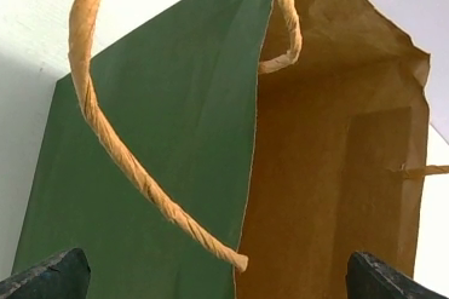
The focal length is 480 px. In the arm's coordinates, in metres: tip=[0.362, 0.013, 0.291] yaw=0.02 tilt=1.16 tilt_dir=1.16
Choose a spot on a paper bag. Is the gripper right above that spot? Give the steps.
Paper bag: pixel (285, 160)
Spot straight below the gripper: (214, 261)
Offset right in the image ≈ 0.142 m
Offset up in the image ≈ 0.065 m
Image right, in the arm's axes = (cos(yaw), sin(yaw)) = (cos(0.02), sin(0.02)) = (1.000, 0.020)
Image up, in the arm's axes = (-sin(yaw), cos(yaw)) = (-0.020, 1.000)
Move = offset right × image right + offset up × image up = 0.142 × (1.000, 0.020) + 0.065 × (-0.020, 1.000) = (0.141, 0.068) m
Goal = tip + move = (0.362, 0.013) + (0.141, 0.068) = (0.503, 0.081) m
Length of the move = √(0.141² + 0.068²) = 0.157 m
Lined up (within 0.02 m)? 0.157 ≥ 0.02, so no
